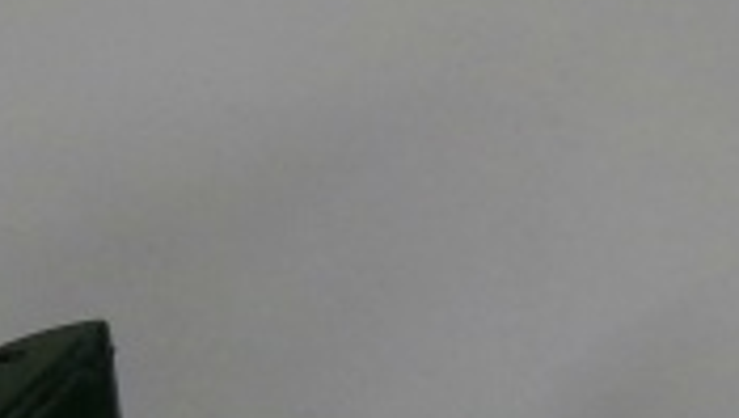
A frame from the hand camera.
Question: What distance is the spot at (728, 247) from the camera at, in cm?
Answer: Depth: 16.6 cm.

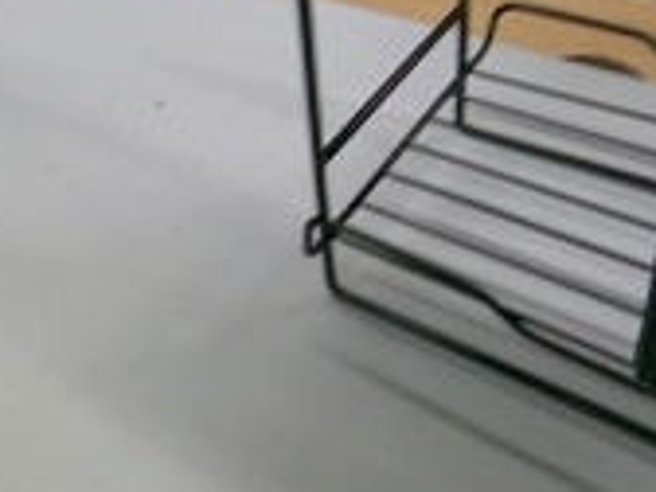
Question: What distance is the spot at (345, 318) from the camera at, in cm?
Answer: Depth: 31.5 cm.

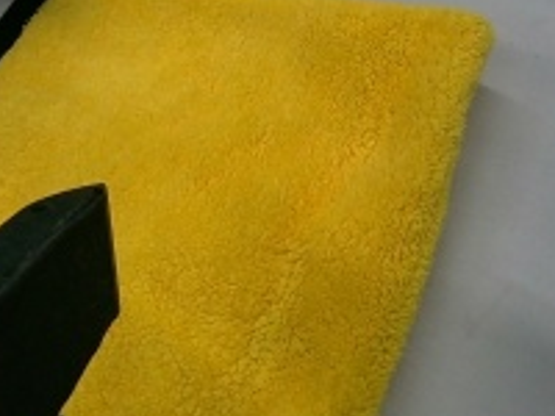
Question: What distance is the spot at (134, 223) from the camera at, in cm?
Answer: Depth: 15.1 cm.

